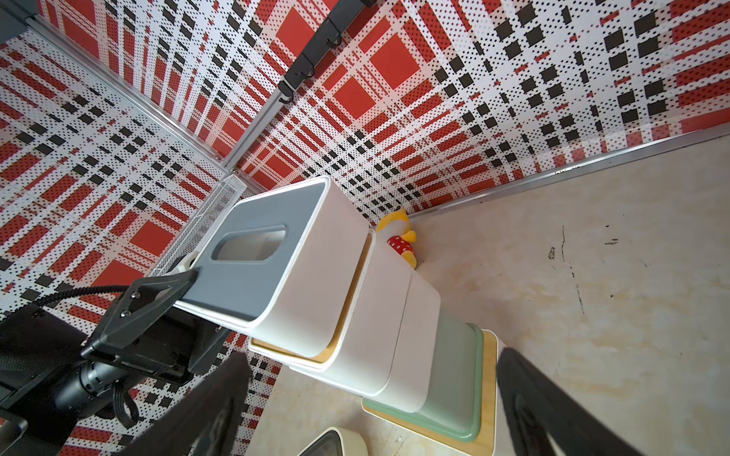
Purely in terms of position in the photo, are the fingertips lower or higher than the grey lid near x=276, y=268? In the photo, the fingertips appear lower than the grey lid near x=276, y=268.
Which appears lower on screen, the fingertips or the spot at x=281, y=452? The spot at x=281, y=452 is lower in the image.
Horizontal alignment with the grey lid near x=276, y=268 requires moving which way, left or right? With respect to the fingers, the grey lid near x=276, y=268 is located on the left.
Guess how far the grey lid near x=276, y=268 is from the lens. The range from the camera to the grey lid near x=276, y=268 is 17.8 cm.
